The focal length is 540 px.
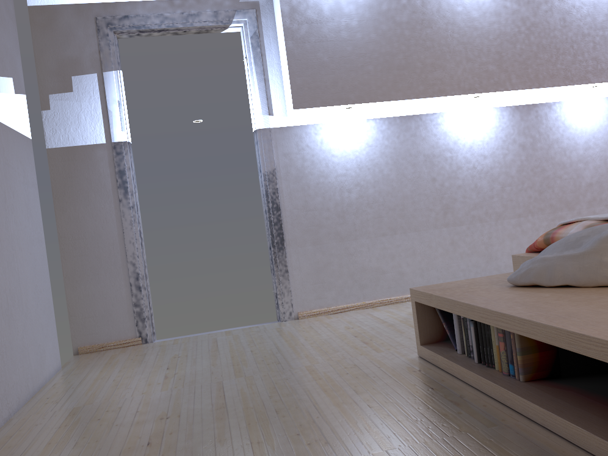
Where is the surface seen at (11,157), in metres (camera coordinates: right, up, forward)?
(-1.45, 0.35, 2.69)

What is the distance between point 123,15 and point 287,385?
2611 millimetres

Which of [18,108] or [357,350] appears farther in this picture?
[18,108]

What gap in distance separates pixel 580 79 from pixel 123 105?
317cm

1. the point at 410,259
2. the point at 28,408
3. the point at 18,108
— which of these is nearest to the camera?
the point at 28,408

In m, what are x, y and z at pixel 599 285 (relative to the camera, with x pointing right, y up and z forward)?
(1.02, -0.20, 1.86)

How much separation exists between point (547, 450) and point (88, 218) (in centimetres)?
292

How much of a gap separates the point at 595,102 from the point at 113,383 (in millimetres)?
3875

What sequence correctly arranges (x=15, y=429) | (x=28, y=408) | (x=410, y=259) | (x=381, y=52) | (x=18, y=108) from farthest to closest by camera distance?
(x=410, y=259)
(x=381, y=52)
(x=18, y=108)
(x=28, y=408)
(x=15, y=429)

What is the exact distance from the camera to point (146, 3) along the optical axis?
138 inches

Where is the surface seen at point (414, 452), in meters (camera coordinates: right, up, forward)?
(0.30, -0.61, 1.47)

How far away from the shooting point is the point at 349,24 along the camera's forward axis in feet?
11.6

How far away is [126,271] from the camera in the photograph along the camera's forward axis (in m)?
3.47

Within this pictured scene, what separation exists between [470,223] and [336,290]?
1100 millimetres

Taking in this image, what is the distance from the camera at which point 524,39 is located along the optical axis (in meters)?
3.77

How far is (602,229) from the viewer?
6.60 feet

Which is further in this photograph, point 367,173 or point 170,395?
point 367,173

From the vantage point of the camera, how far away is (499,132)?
3965 mm

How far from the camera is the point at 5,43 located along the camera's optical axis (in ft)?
9.23

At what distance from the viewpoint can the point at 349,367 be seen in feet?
7.79

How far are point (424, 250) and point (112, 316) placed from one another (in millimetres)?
2157

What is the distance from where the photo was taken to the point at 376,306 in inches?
148
